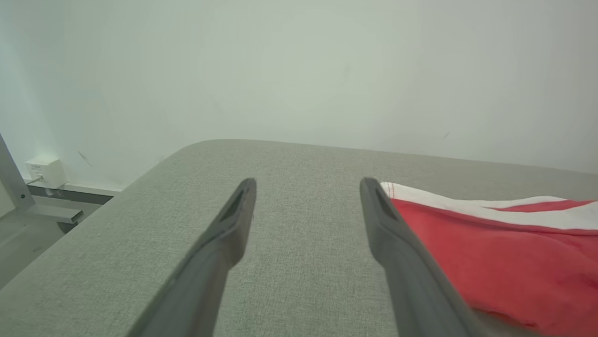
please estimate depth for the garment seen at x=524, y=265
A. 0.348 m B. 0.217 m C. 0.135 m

B

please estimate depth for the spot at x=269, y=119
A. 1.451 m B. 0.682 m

B

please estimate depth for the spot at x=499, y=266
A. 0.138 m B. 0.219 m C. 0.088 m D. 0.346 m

B

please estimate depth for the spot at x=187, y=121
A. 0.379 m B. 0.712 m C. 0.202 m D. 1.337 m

B

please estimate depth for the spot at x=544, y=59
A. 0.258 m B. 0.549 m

B

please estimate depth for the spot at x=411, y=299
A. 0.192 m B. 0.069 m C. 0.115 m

B

